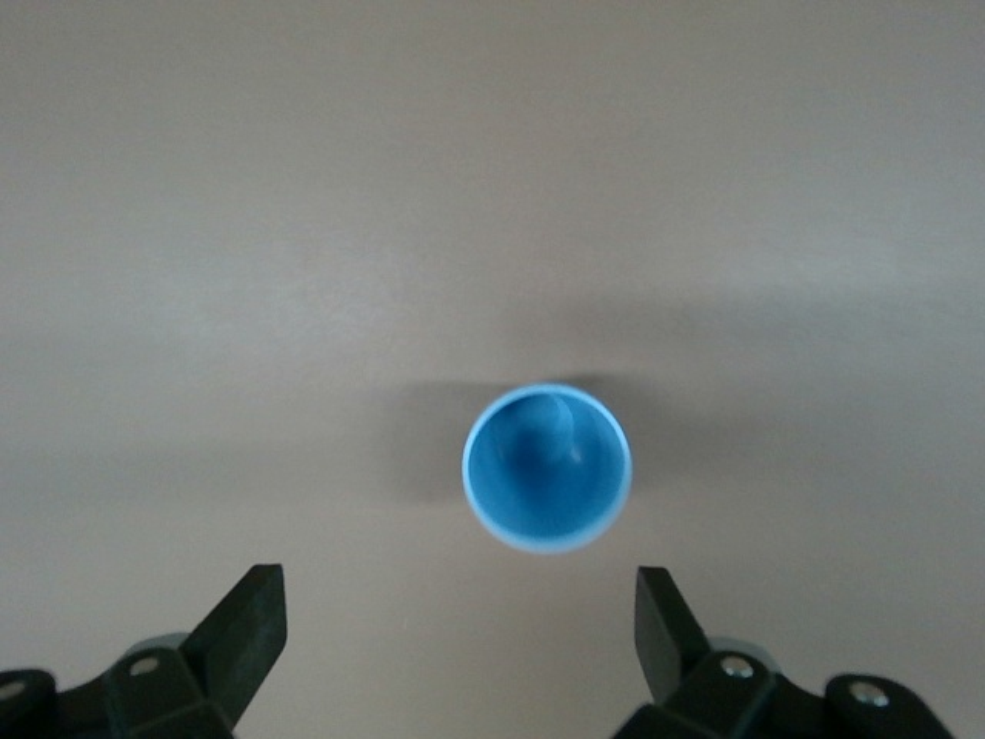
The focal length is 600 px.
Q1. how much do we shift the wrist sideways to center the fingers on the cup
Roughly is fine. Say it as you would aloud.
A1. Right: four centimetres

Q2. Tell me how far into the scene the cup sits, measured from the camera. Roughly is fine. Say it as you would aloud.
A2. Thirty-nine centimetres

